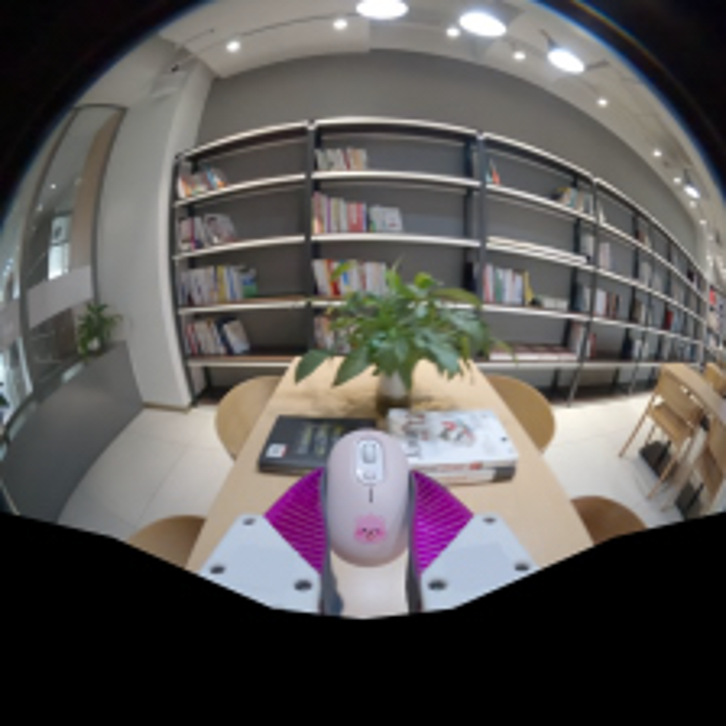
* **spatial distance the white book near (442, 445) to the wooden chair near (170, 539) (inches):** 24
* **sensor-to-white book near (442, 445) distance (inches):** 21
